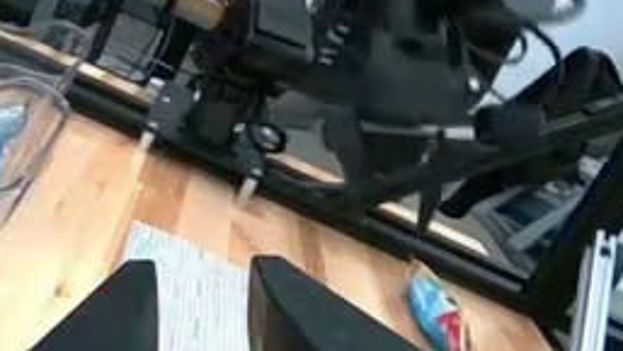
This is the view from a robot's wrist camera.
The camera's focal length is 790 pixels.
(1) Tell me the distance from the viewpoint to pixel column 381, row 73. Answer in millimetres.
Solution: Roughly 561 mm
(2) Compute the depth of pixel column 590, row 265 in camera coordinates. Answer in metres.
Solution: Roughly 0.779 m
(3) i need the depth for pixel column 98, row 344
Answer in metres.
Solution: Roughly 0.075 m
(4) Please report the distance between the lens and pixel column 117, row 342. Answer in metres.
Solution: Roughly 0.076 m
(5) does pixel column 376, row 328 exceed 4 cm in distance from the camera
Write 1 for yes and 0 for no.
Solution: 1
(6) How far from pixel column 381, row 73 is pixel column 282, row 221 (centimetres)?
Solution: Roughly 21.9 cm
